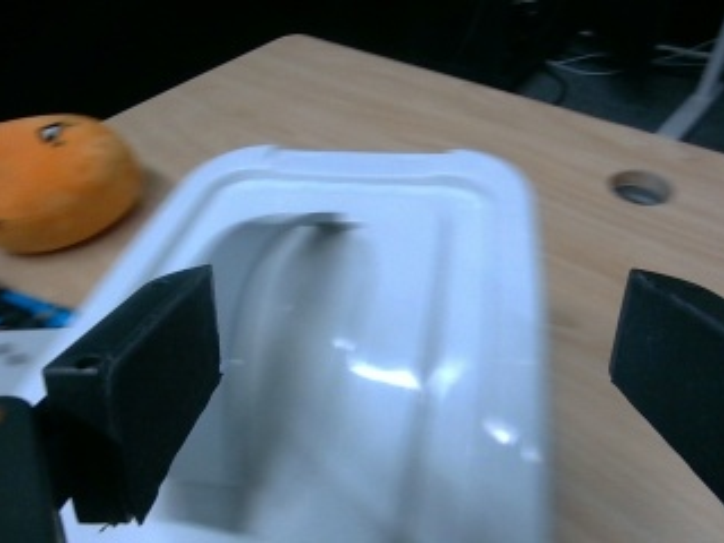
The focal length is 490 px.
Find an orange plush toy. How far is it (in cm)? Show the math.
Position in the image: (41, 184)
Endpoints: (35, 118), (35, 252)
Size in the image = 252 - 118 = 134 px
Actual size: about 11.7 cm
Depth = focal length * actual size / size in the image = 490 * 11.7 / 134 = 42.8 cm
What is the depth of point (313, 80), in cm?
61.8
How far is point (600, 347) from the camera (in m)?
0.307
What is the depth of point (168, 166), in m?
0.513
